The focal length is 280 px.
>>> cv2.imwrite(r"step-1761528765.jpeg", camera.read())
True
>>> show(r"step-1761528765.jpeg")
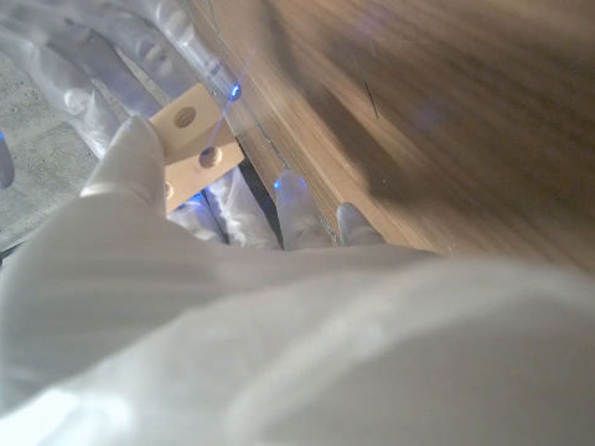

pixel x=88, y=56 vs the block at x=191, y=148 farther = pixel x=88, y=56
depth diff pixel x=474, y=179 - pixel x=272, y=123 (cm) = -25.1
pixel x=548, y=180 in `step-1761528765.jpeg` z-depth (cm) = 10.5
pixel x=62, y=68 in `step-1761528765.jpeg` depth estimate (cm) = 14.0
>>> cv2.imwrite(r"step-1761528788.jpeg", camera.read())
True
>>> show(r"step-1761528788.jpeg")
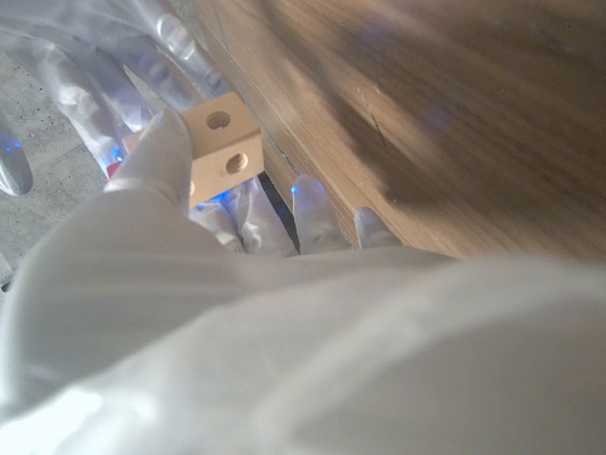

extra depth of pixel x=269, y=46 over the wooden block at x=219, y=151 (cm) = 16.4
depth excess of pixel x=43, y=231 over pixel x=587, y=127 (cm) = 63.4
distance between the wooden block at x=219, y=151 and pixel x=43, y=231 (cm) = 92.7
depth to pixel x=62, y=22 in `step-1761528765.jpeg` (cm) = 14.1
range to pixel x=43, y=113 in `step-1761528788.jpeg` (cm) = 55.1
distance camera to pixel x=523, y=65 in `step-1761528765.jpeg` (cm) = 9.6
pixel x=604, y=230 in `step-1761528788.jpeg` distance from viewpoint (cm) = 9.8
